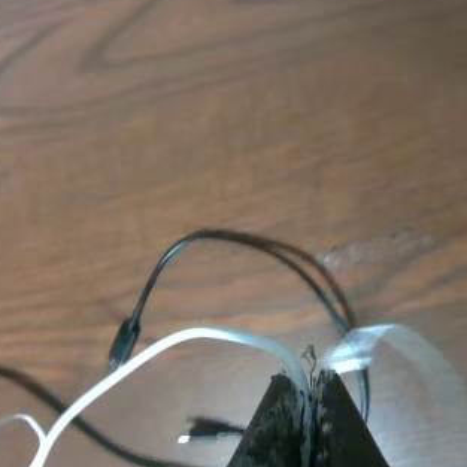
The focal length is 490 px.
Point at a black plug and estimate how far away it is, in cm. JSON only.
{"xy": [129, 333], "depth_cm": 37.2}
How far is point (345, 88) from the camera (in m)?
0.35
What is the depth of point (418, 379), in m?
0.33
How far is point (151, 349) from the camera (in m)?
0.37
